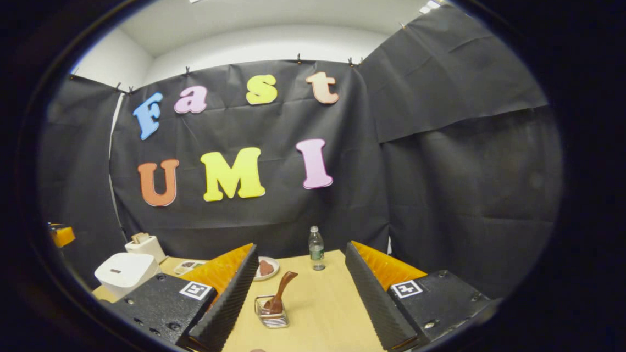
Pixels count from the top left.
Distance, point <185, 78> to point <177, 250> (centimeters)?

126.0 centimeters.

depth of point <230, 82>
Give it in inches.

34.1 inches.

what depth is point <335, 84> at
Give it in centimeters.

102.2 centimeters.

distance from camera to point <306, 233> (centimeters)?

93.4 centimeters.

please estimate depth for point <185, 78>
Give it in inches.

30.5 inches.

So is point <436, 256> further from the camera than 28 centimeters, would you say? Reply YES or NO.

YES.

